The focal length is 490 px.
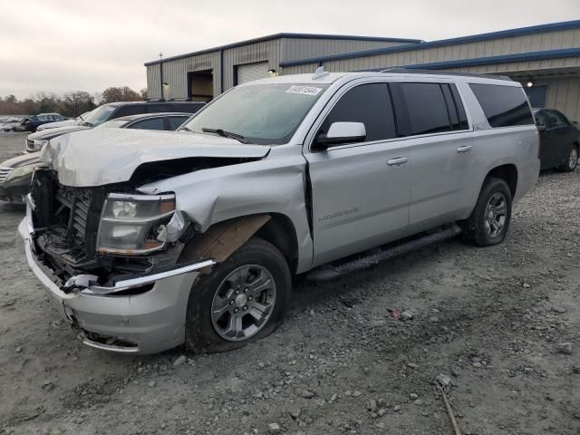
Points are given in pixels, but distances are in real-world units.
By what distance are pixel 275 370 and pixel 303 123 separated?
1.81m

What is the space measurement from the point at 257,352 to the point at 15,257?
141 inches

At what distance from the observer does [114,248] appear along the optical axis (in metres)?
2.85

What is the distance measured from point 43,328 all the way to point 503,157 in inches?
194

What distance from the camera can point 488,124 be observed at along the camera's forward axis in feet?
17.5

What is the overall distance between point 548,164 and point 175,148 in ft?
33.3

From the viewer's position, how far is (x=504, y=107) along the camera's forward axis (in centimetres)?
565

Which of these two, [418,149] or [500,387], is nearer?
[500,387]

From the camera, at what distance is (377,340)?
3619 mm

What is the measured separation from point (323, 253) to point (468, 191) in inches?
84.7

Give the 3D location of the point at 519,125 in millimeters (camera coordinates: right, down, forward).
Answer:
(2760, -1105, 5848)

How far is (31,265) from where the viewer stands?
3.52 metres

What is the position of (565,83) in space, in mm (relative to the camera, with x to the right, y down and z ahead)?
(7610, -3686, 13422)

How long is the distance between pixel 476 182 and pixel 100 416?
4.23 metres

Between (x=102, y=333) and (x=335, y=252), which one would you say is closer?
(x=102, y=333)

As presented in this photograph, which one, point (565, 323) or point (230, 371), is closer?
point (230, 371)

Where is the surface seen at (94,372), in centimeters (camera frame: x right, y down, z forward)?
(-129, 102, 320)

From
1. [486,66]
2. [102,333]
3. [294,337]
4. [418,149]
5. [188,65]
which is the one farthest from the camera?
[188,65]

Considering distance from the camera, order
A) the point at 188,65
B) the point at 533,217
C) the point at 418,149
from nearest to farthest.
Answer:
the point at 418,149, the point at 533,217, the point at 188,65

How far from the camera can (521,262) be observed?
5293mm

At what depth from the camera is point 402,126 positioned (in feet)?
14.4

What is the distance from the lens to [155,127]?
9.20m

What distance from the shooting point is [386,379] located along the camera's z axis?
3119 mm
